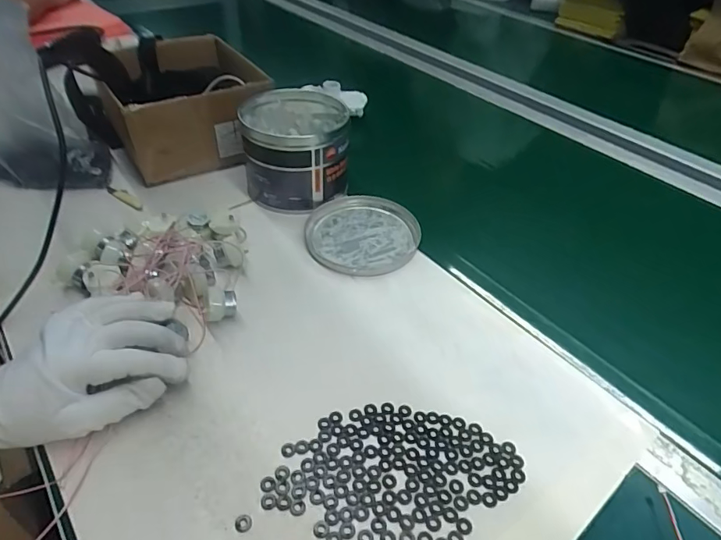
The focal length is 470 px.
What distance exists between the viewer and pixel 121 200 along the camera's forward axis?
0.57 meters

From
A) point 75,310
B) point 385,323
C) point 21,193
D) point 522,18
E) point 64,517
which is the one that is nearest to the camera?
point 64,517

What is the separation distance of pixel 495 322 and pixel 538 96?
1.885ft

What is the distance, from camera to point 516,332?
0.45 meters

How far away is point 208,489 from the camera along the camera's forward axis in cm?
32.6

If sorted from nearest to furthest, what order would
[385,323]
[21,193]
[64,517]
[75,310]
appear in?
[64,517], [75,310], [385,323], [21,193]

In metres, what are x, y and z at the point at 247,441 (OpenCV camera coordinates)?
(-0.086, 0.130, 0.354)

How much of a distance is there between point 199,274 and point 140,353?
0.10 m

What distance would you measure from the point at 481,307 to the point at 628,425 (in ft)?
0.52

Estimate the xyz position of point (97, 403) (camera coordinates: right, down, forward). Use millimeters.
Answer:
(-191, 97, 339)

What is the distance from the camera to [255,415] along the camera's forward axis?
0.37m

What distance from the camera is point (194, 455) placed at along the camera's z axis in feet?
1.13

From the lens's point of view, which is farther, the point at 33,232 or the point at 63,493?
the point at 33,232

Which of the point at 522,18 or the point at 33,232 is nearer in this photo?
the point at 33,232

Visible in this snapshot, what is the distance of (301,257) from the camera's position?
0.51m

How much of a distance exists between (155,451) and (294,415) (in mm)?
104

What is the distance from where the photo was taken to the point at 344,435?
36.0cm

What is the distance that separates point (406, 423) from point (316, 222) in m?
0.27

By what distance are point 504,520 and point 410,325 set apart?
17.5 cm

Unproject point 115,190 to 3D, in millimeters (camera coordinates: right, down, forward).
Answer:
(-301, -98, 573)

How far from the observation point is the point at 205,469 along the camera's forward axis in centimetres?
33.6

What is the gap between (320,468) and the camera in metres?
0.34

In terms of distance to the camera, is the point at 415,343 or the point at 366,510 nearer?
the point at 366,510
